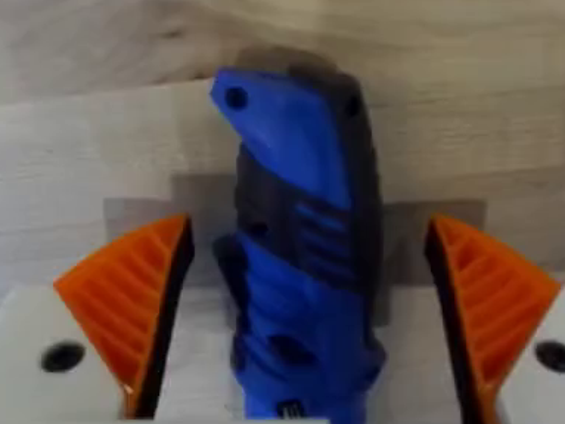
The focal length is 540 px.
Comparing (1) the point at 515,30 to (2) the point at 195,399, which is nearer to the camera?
(1) the point at 515,30

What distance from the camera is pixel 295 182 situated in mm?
161

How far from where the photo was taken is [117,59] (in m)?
0.185

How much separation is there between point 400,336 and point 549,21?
0.132 m

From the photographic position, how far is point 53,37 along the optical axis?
0.183 meters

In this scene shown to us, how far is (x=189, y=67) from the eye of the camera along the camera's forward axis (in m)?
0.186

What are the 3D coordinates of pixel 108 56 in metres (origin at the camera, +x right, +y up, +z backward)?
(-0.059, 0.053, -0.185)

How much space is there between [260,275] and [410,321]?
0.267 feet

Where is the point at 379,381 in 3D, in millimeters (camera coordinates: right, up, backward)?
(43, -76, -238)

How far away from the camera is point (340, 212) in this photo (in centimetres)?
16.4

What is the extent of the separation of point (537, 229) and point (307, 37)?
115 millimetres

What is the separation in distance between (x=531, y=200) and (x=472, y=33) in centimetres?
6.7

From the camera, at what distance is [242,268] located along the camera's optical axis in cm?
18.4

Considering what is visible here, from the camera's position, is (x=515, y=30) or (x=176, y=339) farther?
(x=176, y=339)

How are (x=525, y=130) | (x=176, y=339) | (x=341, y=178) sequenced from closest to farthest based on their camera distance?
(x=341, y=178) < (x=525, y=130) < (x=176, y=339)

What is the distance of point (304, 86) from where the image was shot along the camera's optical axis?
158mm

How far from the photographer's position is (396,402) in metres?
0.241

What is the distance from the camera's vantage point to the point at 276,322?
18.1cm

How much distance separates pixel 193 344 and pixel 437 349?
104 mm

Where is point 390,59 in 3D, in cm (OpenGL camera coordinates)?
(3.7, 5.2, -18.3)

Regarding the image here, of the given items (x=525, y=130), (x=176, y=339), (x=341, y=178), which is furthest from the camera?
(x=176, y=339)

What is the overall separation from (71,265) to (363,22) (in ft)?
0.471

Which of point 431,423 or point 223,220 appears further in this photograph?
point 431,423
